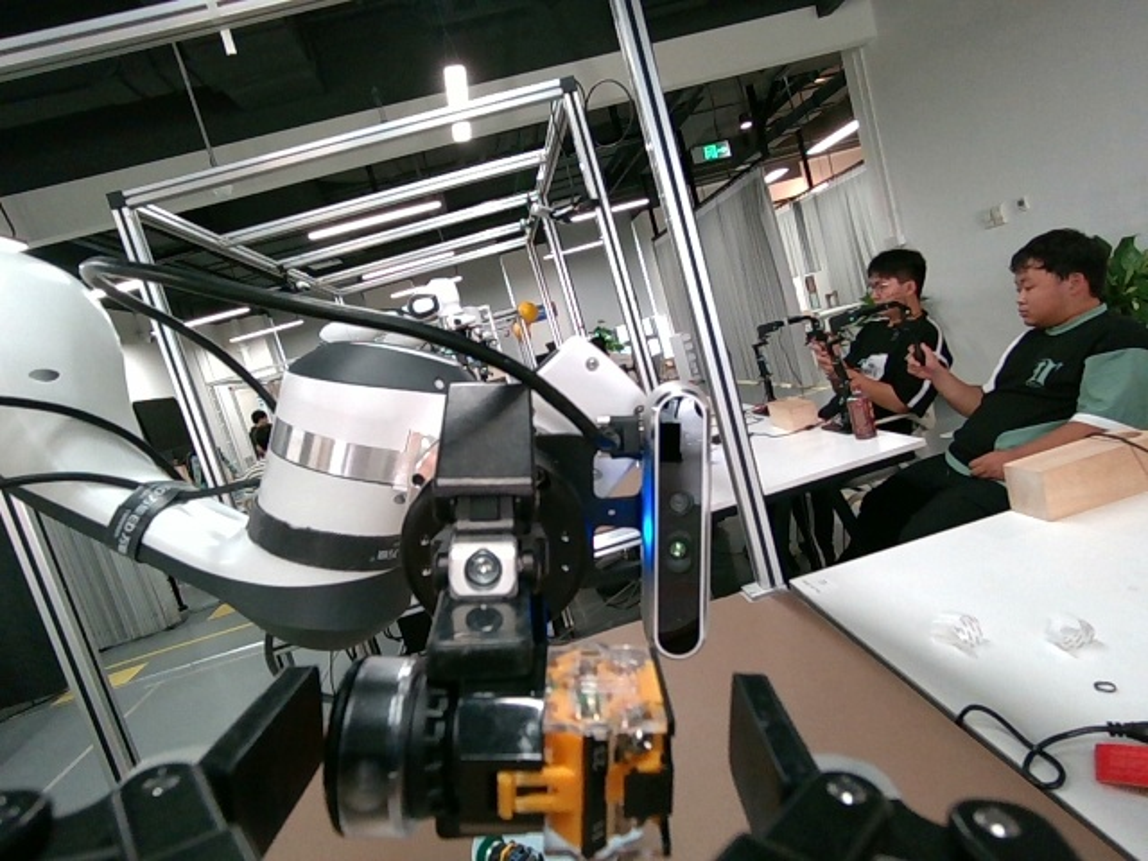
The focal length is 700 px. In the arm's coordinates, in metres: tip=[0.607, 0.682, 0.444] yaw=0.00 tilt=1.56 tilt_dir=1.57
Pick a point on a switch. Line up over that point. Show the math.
Switch: pixel (601, 745)
Where the gripper would land: (542, 716)
Gap right in the picture ≈ 0.012 m
Gap up in the picture ≈ -0.007 m
Picture right, in the arm's axes = (cos(yaw), sin(yaw)) = (cos(0.00), sin(0.00)) = (1.000, 0.000)
Picture up, in the arm's axes = (-sin(yaw), cos(yaw)) = (0.000, 1.000)
Move = gap right * picture right + gap up * picture up = 0.012 * (1.000, 0.000) + (-0.007) * (0.000, 1.000) = (0.012, -0.007) m
Goal = tip + move = (0.607, 0.682) + (0.012, -0.007) = (0.619, 0.675) m
Length of the move = sqrt(0.012^2 + (-0.007)^2) = 0.014 m
Lined up to begin with (within 0.02 m)? 0.014 < 0.02, so yes
